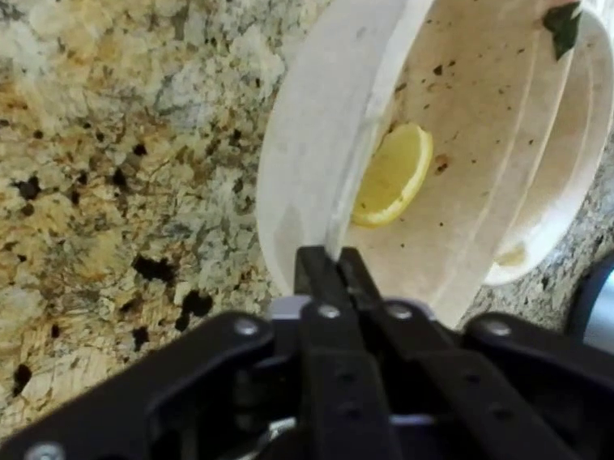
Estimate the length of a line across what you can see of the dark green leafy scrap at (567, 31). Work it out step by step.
True size: about 1.7 cm
Endpoints: (559, 7), (572, 47)
Apparent size = sqrt((572 - 559)^2 + (47 - 7)^2) = 42 px
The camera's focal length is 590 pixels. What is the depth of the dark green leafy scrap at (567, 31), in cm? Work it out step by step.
Depth = focal length * true size / apparent size = 590 * 1.7 / 42 = 23.9 cm
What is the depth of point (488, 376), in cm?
9.8
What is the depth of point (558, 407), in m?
0.110
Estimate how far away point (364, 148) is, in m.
0.153
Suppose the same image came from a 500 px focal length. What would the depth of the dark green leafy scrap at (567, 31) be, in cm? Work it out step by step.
Depth = focal length * true size / apparent size = 500 * 1.7 / 42 = 20.2 cm
